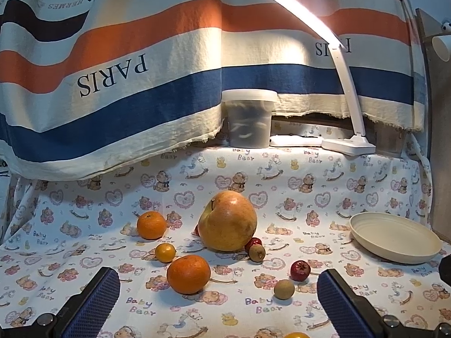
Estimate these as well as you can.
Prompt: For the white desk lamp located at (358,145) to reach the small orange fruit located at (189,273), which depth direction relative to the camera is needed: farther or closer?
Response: Closer

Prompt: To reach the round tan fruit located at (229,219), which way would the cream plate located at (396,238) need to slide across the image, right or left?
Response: Left

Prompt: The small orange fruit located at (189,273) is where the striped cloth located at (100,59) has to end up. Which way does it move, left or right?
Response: Right

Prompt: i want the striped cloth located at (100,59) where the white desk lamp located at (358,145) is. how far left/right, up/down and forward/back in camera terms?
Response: 471 mm right; 119 mm down; 100 mm forward

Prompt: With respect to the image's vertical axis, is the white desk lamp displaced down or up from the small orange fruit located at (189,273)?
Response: Up

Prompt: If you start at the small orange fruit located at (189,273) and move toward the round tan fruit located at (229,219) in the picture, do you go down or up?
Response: Up

